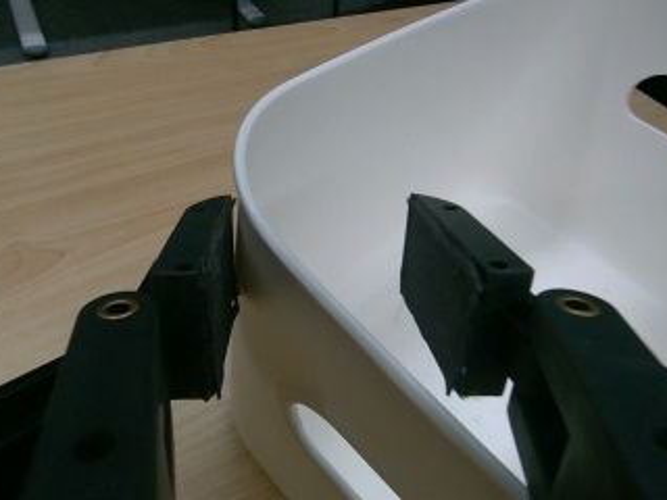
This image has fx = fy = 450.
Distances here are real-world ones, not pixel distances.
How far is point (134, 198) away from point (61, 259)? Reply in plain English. About 2.2 in, straight-line.
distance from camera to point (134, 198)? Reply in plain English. Estimated at 10.3 in.
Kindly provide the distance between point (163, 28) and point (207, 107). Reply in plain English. I get 62.7 in.
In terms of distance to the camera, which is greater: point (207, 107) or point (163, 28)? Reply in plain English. Probably point (163, 28).
